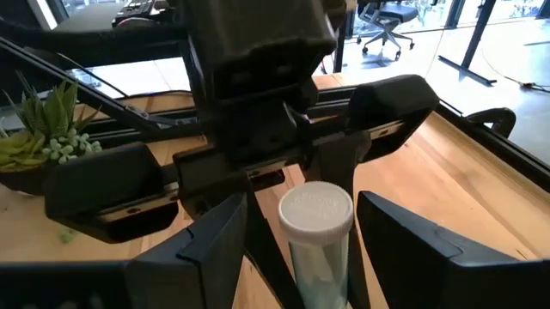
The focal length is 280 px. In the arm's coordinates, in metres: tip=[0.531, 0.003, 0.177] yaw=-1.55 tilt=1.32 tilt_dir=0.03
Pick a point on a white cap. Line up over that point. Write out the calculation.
White cap: at (315, 205)
Going straight down, the gripper lands at: (307, 201)
Gap right in the image ≈ 0.002 m
Gap up in the image ≈ -0.007 m
Image right, in the arm's axes = (cos(yaw), sin(yaw)) = (cos(-1.55), sin(-1.55)) = (0.021, -1.000)
Image up, in the arm's axes = (-sin(yaw), cos(yaw)) = (1.000, 0.021)
Move = gap right * image right + gap up * image up = 0.002 * (0.021, -1.000) + (-0.007) * (1.000, 0.021) = (-0.007, -0.002) m
Target = tip + move = (0.531, 0.003) + (-0.007, -0.002) = (0.524, 0.001) m
Length of the move = sqrt((-0.007)^2 + (-0.002)^2) = 0.007 m
Already lined up (within 0.02 m)? 0.007 < 0.02, so yes
